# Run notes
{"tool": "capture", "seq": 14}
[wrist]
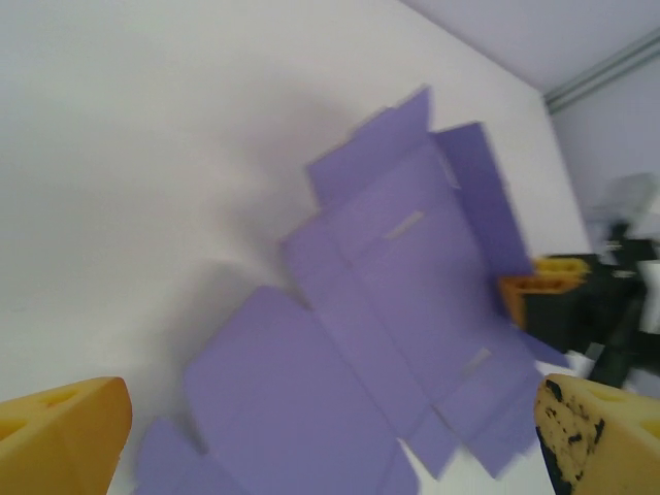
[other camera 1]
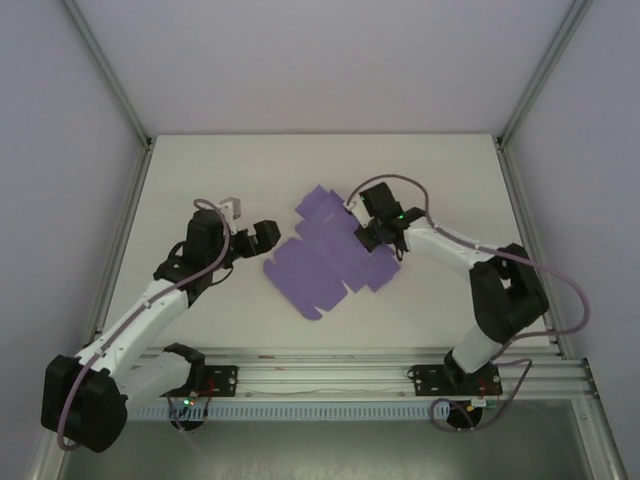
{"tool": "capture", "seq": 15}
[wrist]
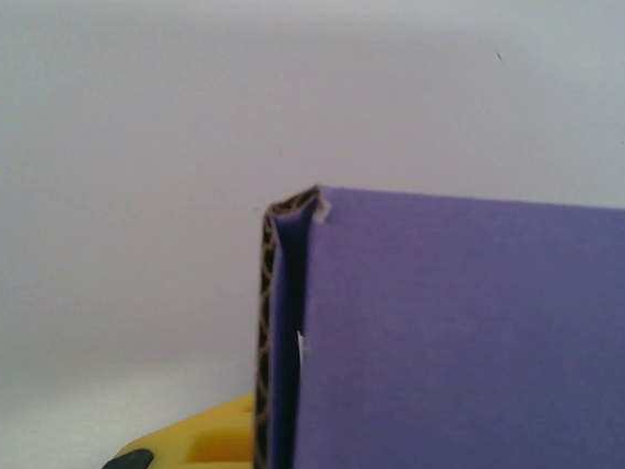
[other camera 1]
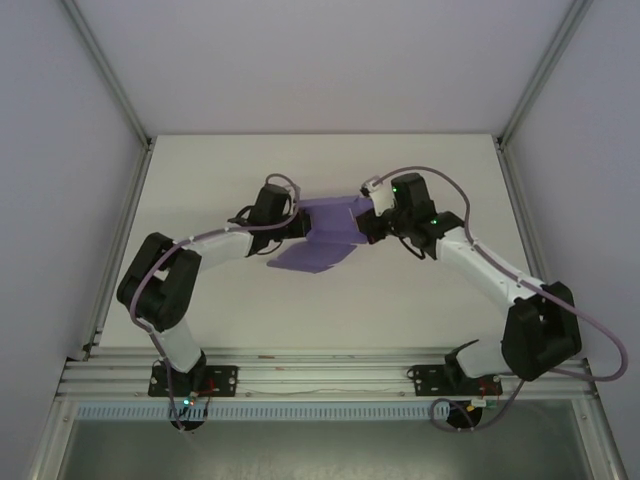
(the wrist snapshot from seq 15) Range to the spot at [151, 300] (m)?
0.150 m

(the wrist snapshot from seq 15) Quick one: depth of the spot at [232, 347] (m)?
0.161 m

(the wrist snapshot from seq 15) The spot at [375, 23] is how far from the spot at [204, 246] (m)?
0.170 m

